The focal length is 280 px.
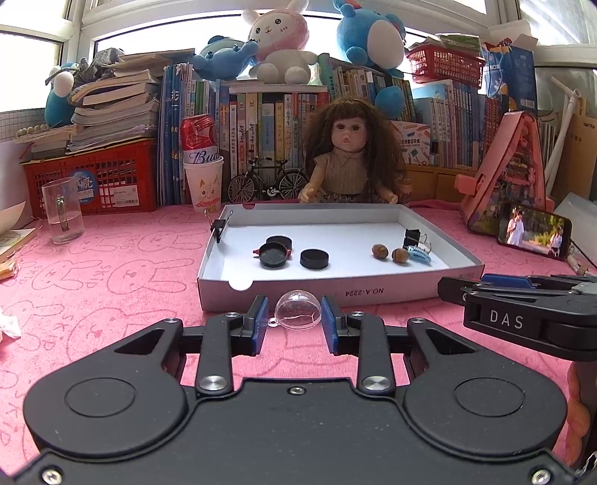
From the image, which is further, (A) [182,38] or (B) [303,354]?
(A) [182,38]

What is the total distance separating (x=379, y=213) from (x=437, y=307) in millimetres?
239

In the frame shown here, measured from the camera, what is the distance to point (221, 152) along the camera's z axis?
0.556 metres

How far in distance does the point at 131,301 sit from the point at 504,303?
302 mm

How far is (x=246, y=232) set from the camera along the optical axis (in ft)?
1.358

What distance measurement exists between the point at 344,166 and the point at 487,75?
618 millimetres

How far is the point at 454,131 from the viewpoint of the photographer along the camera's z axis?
1.921 ft

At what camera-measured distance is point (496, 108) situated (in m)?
0.571

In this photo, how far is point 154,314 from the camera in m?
0.227

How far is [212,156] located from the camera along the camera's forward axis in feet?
1.544

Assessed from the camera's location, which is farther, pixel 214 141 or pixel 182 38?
pixel 182 38

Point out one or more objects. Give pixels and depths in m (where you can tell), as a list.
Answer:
- doll (351, 157): 0.489 m
- phone (534, 230): 0.369 m
- white cardboard tray (317, 293)
- can (199, 138): 0.446 m
- glass mug (63, 211)
- blue hair clip (420, 256): 0.342 m

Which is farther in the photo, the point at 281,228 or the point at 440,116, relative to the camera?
the point at 440,116

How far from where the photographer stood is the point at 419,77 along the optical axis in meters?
0.626

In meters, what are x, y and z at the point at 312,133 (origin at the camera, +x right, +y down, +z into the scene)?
(0.029, -0.191, 0.497)

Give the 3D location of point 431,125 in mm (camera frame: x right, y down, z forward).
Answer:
(323, -263, 575)

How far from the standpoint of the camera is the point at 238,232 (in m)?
0.408

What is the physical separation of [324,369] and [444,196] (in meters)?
0.571
